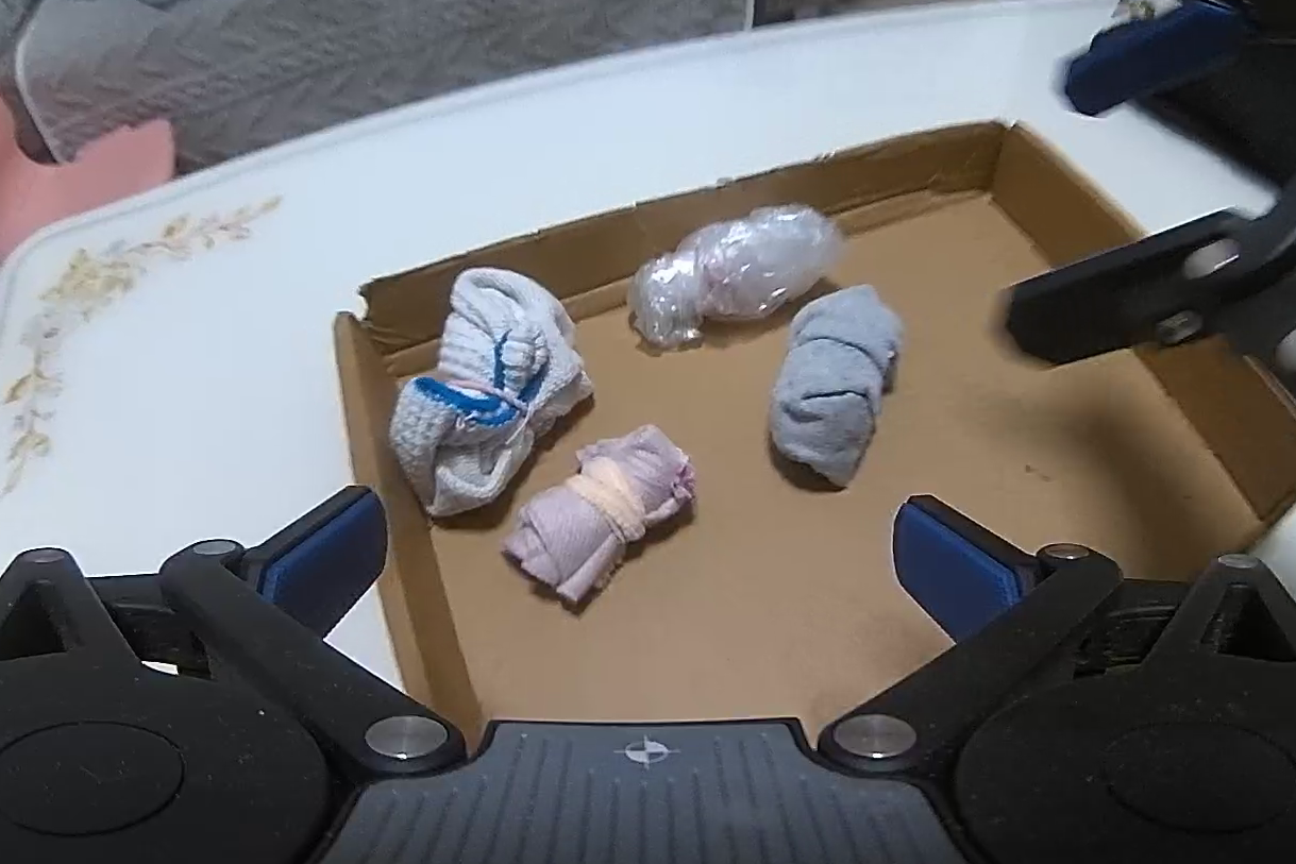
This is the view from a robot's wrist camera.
For the box located at [1212, 408] to reach the location of the grey roll located at [835, 384], what distances along the camera's left/right, up/down and forward/back are needed?
(A) right by 18 cm / up by 2 cm / back by 1 cm
(B) left by 18 cm / up by 2 cm / back by 1 cm
(B)
Looking at this image, is the grey roll narrow enough for a gripper whose fingers open to 2 cm?
(A) No
(B) Yes
(A)
